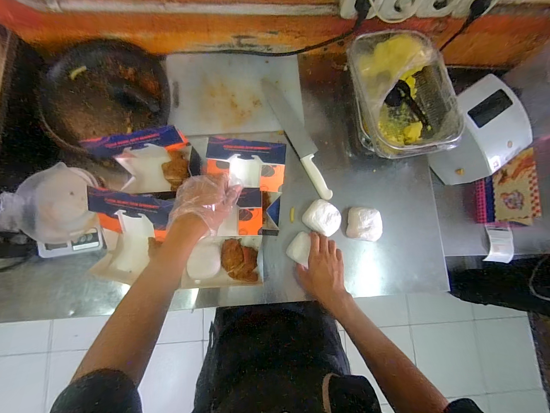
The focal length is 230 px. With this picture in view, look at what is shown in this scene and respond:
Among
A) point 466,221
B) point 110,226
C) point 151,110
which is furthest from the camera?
point 466,221

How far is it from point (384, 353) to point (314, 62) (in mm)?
693

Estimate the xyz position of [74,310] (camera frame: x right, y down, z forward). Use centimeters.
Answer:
(-44.8, 23.3, 52.2)

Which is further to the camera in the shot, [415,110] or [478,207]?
[478,207]

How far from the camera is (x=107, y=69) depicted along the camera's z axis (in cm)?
56.5

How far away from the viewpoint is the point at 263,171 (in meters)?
0.522

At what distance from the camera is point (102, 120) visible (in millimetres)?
558

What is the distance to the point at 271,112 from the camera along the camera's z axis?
612 mm

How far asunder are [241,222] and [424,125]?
1.598 feet

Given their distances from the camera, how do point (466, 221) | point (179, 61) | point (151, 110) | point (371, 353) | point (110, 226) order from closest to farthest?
point (371, 353), point (110, 226), point (151, 110), point (179, 61), point (466, 221)

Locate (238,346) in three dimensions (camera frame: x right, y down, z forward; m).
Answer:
(-0.071, 0.275, 0.461)

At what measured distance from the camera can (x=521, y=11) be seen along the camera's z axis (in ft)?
1.812

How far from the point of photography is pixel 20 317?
20.34 inches

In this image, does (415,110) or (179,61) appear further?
(179,61)

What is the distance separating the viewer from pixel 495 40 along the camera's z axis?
0.650 meters

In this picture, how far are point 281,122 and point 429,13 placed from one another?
1.253 feet

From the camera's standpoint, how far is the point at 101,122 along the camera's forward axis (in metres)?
0.557

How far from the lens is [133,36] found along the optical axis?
571 mm

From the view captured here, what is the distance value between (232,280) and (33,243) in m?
0.444

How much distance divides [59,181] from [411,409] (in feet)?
2.504

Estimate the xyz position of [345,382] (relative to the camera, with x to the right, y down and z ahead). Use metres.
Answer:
(0.121, 0.303, 0.402)

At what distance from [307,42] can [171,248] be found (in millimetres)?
608

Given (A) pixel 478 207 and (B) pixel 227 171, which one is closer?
(B) pixel 227 171
